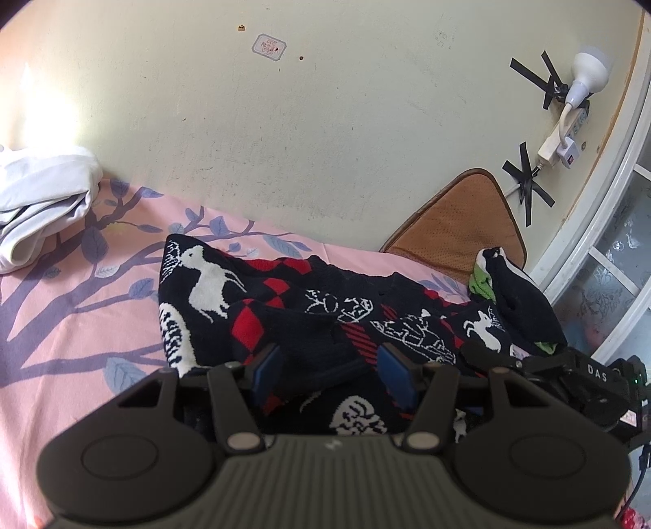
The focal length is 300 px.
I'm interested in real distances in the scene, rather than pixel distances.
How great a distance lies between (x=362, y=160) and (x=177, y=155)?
0.23 metres

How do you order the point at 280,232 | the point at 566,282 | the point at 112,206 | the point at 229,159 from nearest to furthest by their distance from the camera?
the point at 112,206 < the point at 229,159 < the point at 280,232 < the point at 566,282

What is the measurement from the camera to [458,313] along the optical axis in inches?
13.16

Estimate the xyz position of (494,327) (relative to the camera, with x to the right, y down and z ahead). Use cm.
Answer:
(19.5, 5.9, 32.6)

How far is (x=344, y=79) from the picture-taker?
30.1 cm

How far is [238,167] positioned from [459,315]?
1.018ft

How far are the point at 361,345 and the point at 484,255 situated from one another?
39.6 centimetres

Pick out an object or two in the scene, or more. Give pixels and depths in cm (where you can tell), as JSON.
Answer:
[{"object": "brown cushion", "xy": [460, 220], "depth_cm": 46.8}, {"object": "black knitted sweater", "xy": [326, 309]}, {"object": "pink bedsheet", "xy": [61, 334]}]

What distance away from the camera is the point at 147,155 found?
283 millimetres

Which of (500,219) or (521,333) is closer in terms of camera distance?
(521,333)

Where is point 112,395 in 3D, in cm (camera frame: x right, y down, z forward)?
(-11.7, 6.2, 12.1)

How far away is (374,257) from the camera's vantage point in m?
0.43

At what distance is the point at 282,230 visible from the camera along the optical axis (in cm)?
38.8

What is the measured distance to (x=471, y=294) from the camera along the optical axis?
48.9 cm

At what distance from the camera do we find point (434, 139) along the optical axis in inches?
14.99

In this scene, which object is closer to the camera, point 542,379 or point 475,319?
point 542,379

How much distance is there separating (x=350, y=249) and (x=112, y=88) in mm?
378

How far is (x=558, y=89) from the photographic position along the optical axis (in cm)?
35.9
